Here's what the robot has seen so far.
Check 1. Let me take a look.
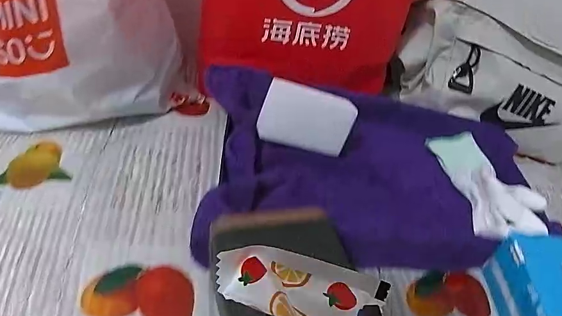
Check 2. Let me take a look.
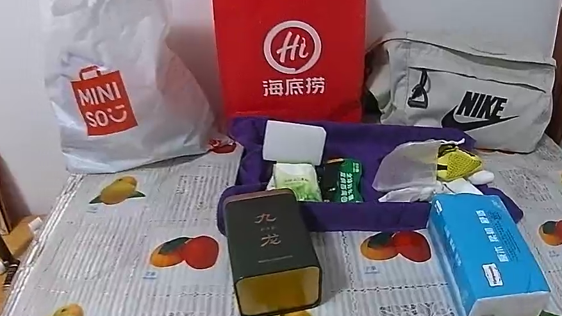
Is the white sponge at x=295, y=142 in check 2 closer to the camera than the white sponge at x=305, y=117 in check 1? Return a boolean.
false
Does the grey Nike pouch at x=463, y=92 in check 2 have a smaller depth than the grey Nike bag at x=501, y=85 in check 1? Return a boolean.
false
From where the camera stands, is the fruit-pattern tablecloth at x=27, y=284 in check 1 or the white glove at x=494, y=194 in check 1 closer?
the fruit-pattern tablecloth
